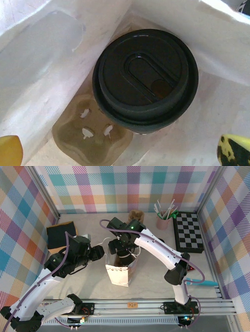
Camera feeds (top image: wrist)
### How far should you strafe to line up with the brown cardboard carrier near (89, 139)? A rough figure will do. Don't use digits.
left by four centimetres

### please estimate depth for the brown cardboard carrier near (89, 139)
A rough figure will do. Don't use digits.
thirty centimetres

